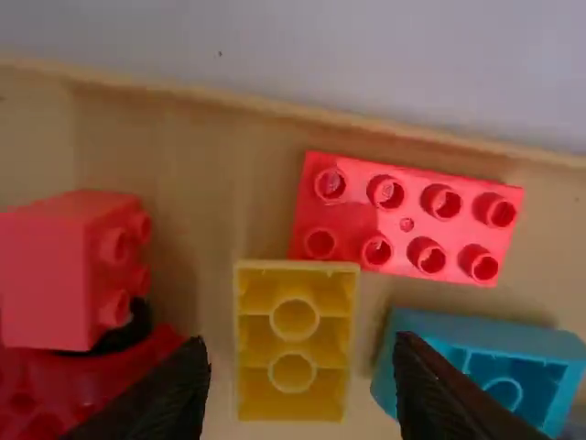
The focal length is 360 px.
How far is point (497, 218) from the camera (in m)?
0.104
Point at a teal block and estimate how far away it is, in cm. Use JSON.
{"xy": [485, 361], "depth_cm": 10.3}
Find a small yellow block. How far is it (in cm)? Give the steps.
Position in the image: (294, 343)
Edges: (236, 340), (351, 342)
Size in the image = √((351 - 236)² + (342 - 340)²) = 115 px
Actual size ≈ 3.1 cm
Depth = focal length · actual size / size in the image = 360 · 3.1 / 115 = 9.7 cm
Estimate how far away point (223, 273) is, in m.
0.115
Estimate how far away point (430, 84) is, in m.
0.105
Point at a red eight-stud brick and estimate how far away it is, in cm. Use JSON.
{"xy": [405, 216], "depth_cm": 10.3}
